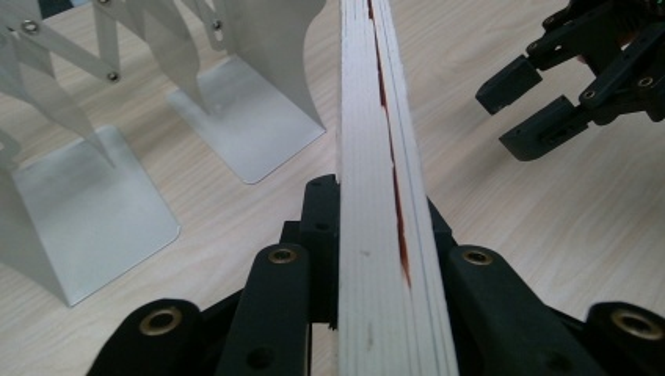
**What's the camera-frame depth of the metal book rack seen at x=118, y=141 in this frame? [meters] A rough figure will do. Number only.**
0.29

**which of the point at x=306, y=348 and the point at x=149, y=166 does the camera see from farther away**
point at x=149, y=166

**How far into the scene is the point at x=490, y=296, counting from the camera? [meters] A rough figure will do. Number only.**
0.06

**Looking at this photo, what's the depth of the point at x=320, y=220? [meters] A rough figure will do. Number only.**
0.09

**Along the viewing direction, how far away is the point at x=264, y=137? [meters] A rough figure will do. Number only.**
0.30

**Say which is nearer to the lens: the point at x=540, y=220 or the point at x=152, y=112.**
point at x=540, y=220

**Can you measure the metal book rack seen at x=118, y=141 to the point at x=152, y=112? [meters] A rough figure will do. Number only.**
0.04

